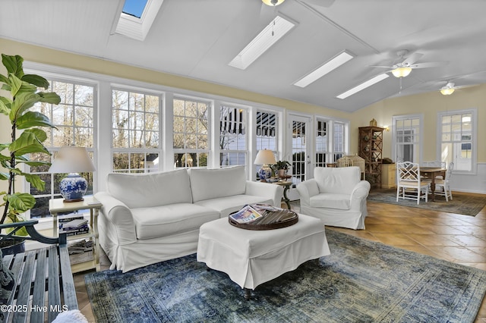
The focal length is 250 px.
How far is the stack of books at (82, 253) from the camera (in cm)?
243.6
